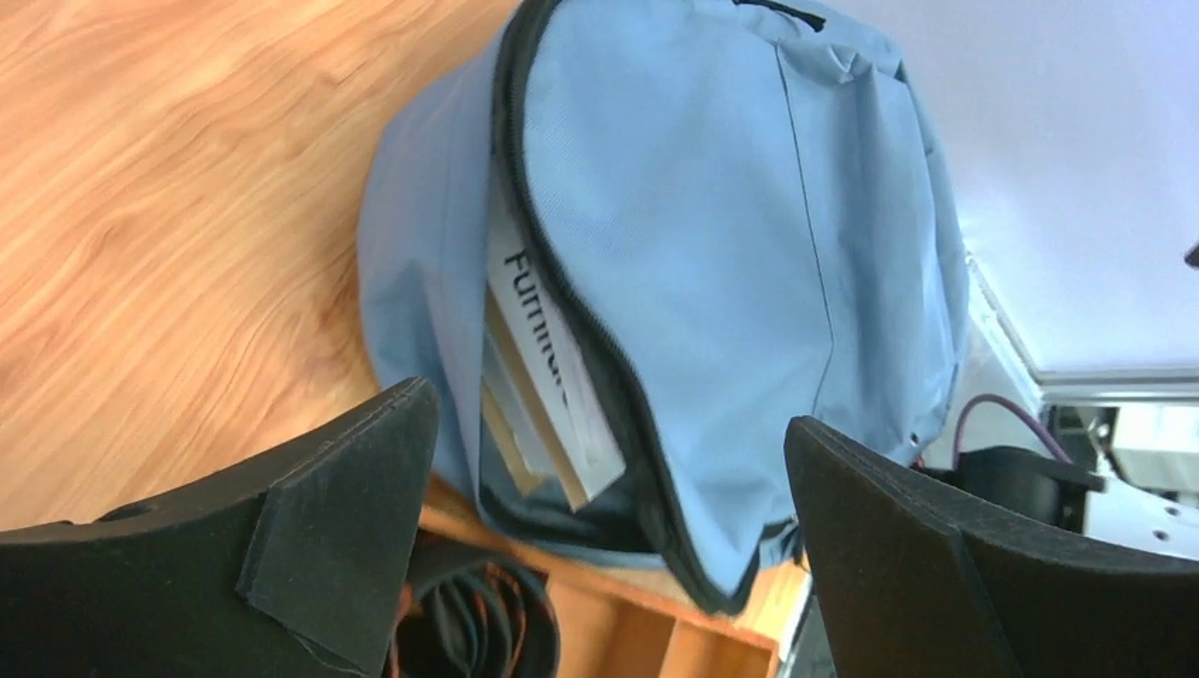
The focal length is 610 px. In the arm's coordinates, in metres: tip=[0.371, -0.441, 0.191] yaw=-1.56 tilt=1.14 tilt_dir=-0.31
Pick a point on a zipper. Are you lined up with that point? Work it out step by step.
Zipper: pixel (622, 399)
Where the gripper would land if it went straight down: (407, 430)
Offset right in the image ~ 0.035 m
Offset up in the image ~ 0.010 m
Image right, in the arm's axes = (cos(yaw), sin(yaw)) = (cos(-1.56), sin(-1.56)) = (0.011, -1.000)
Image up, in the arm's axes = (-sin(yaw), cos(yaw)) = (1.000, 0.011)
Move = offset right * image right + offset up * image up = 0.035 * (0.011, -1.000) + 0.010 * (1.000, 0.011) = (0.010, -0.035) m
Target = tip + move = (0.371, -0.441) + (0.010, -0.035) = (0.381, -0.476) m
Length of the move = sqrt(0.010**2 + (-0.035)**2) = 0.036 m
Lined up (within 0.02 m)? 0.036 >= 0.02, so no
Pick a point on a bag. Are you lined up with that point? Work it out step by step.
Bag: pixel (693, 137)
Where the gripper would land if it went straight down: (407, 430)
Offset right in the image ~ 0.079 m
Offset up in the image ~ 0.124 m
Image right, in the arm's axes = (cos(yaw), sin(yaw)) = (cos(-1.56), sin(-1.56)) = (0.011, -1.000)
Image up, in the arm's axes = (-sin(yaw), cos(yaw)) = (1.000, 0.011)
Move = offset right * image right + offset up * image up = 0.079 * (0.011, -1.000) + 0.124 * (1.000, 0.011) = (0.125, -0.078) m
Target = tip + move = (0.371, -0.441) + (0.125, -0.078) = (0.496, -0.519) m
Length of the move = sqrt(0.125**2 + (-0.078)**2) = 0.147 m
Lined up (within 0.02 m)? 0.147 >= 0.02, so no
